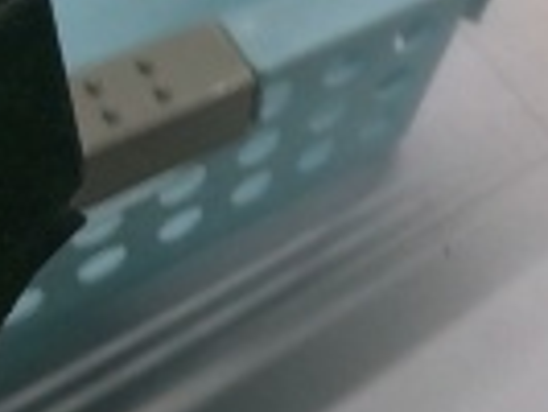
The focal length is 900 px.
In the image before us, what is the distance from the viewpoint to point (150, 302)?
7.30 inches

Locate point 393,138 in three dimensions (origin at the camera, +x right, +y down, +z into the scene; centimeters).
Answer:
(2.7, -1.5, 19.7)

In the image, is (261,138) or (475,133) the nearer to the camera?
(261,138)

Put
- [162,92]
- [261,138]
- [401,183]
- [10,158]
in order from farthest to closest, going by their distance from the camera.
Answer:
1. [401,183]
2. [261,138]
3. [162,92]
4. [10,158]

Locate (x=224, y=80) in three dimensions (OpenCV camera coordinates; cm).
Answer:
(-0.6, -1.5, 11.0)

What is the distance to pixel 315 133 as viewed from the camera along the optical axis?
16.8 cm

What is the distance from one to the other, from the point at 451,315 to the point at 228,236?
4.9 cm

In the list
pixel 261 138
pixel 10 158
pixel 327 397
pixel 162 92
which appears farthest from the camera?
pixel 327 397

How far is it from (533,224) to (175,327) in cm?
8.0

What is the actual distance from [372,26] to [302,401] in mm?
86

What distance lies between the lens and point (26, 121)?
8.4cm

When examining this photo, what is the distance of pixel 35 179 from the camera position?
0.086m

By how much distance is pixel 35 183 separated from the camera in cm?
8.6

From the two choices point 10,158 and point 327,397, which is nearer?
point 10,158

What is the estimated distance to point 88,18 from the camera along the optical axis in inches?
8.36

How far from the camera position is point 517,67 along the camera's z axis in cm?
22.0

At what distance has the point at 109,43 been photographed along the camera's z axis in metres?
0.209

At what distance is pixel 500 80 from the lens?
21.8cm

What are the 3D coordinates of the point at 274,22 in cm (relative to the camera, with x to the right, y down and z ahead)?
(0.0, -2.3, 11.5)

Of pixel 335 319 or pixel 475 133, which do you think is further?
pixel 475 133

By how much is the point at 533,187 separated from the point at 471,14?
5.7cm

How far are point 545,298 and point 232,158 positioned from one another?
0.260 feet

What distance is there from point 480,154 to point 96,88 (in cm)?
12.1
